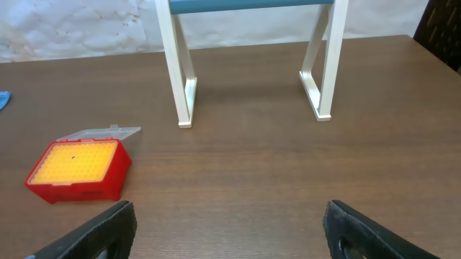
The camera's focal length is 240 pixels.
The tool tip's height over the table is 9.8 inches.
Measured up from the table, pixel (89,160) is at 2.3 inches.
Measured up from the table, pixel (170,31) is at 7.0 inches.
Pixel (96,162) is 2.3 inches above the table.
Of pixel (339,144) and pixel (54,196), pixel (54,196) is higher.
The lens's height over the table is 13.6 inches.
